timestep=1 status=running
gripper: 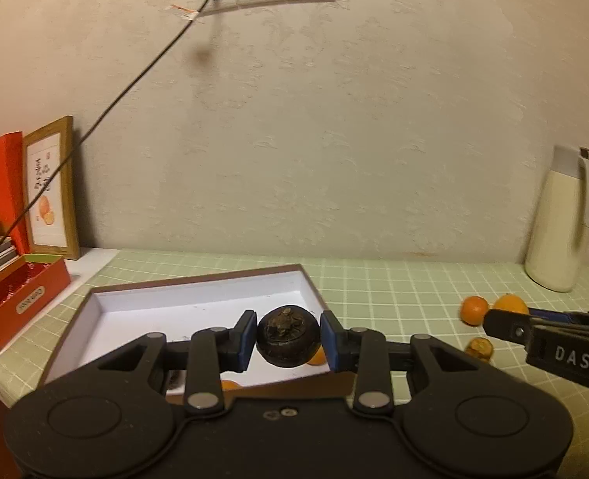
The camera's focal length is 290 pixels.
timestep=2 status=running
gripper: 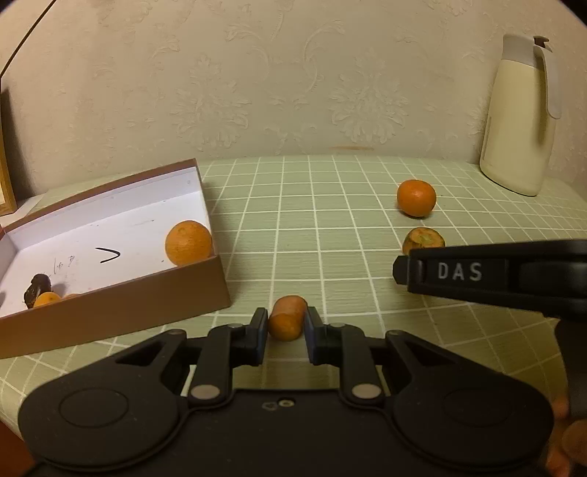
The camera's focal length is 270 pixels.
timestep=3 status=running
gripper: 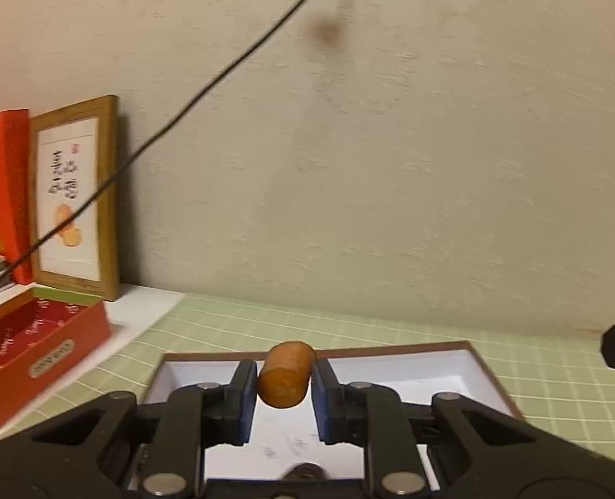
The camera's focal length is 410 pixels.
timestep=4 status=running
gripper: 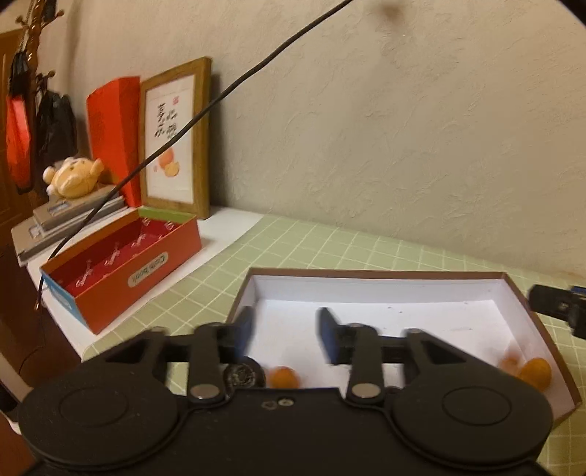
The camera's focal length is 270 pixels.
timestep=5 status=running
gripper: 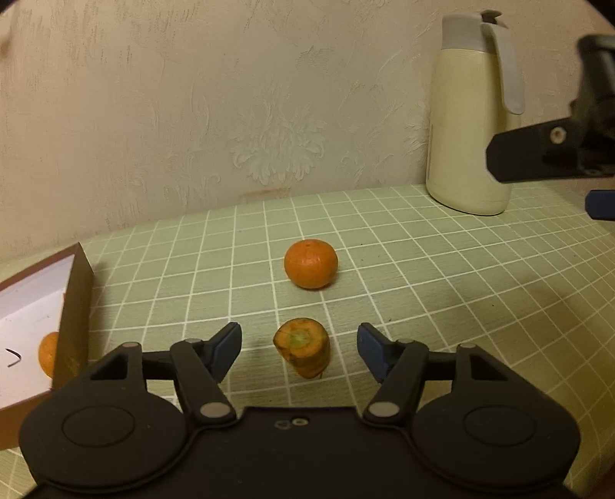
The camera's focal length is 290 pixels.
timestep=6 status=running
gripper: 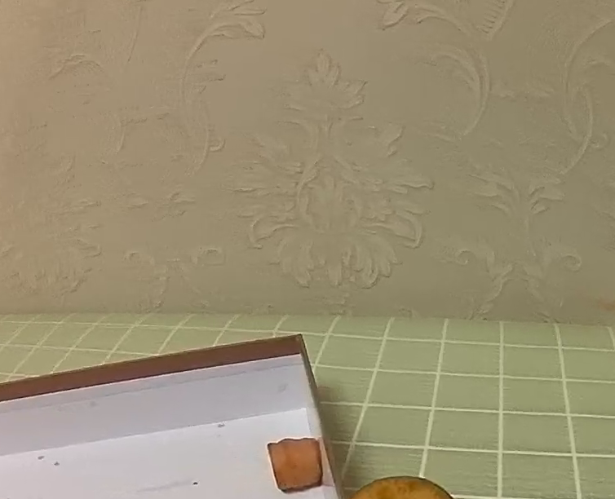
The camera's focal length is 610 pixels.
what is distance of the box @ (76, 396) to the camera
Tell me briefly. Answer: Measured from the camera, the box @ (76, 396) is 0.314 m away.
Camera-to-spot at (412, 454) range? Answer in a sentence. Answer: The camera is separated from the spot at (412, 454) by 0.285 m.
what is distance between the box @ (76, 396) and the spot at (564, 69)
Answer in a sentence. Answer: The straight-line distance between the box @ (76, 396) and the spot at (564, 69) is 0.355 m.
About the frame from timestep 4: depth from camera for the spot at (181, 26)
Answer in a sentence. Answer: The range from the camera to the spot at (181, 26) is 0.450 m.
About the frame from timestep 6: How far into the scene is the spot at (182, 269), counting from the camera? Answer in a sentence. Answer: The image puts the spot at (182, 269) at a depth of 0.483 m.
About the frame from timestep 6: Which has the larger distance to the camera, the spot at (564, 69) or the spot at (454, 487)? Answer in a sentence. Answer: In terms of distance to the camera, between the spot at (564, 69) and the spot at (454, 487) the larger belongs to the spot at (564, 69).
